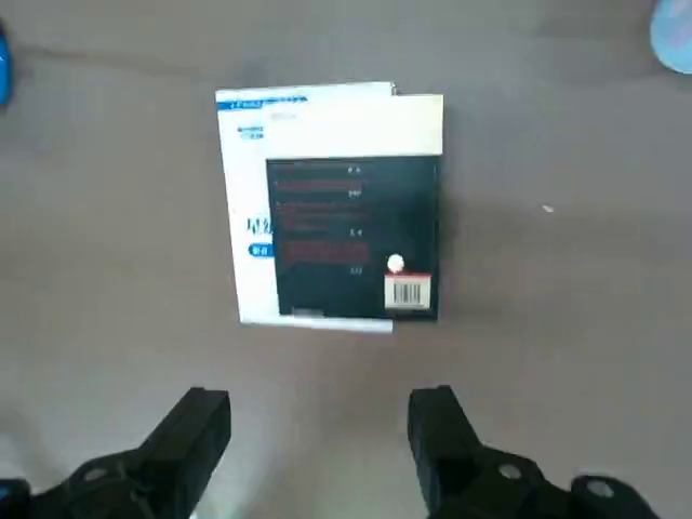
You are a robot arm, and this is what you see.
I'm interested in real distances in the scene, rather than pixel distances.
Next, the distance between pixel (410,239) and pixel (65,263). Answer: That's roughly 18.4 inches.
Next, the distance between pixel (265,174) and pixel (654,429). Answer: That's roughly 19.3 inches.
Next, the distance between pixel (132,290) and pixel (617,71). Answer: That's roughly 23.1 inches.
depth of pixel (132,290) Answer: Approximately 21.4 inches.
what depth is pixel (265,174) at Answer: 16.3 inches.
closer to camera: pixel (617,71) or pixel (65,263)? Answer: It looks like pixel (617,71) is nearer.
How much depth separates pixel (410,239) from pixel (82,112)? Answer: 3.9 inches farther.
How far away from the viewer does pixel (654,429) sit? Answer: Approximately 17.5 inches.
